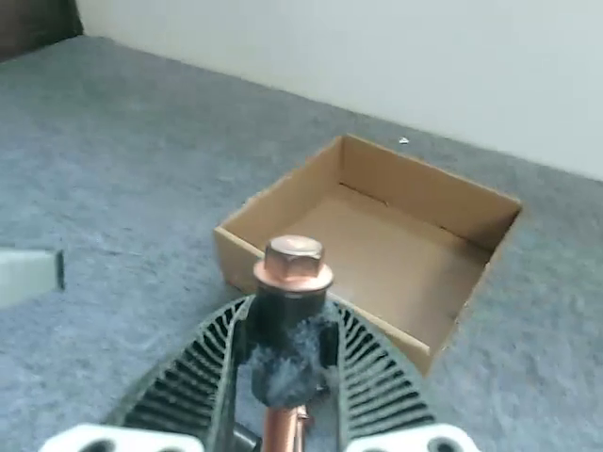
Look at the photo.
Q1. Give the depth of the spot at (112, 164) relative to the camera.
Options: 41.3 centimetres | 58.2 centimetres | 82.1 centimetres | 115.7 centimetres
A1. 41.3 centimetres

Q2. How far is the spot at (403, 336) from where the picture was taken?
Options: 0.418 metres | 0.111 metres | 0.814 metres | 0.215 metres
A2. 0.215 metres

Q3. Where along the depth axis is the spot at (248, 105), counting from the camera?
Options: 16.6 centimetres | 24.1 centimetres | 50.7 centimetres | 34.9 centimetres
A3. 50.7 centimetres

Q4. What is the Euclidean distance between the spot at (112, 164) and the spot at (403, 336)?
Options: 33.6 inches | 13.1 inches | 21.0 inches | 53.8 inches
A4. 13.1 inches

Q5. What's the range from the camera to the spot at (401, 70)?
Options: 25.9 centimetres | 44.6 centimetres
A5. 44.6 centimetres

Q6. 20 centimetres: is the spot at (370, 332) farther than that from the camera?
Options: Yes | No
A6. No

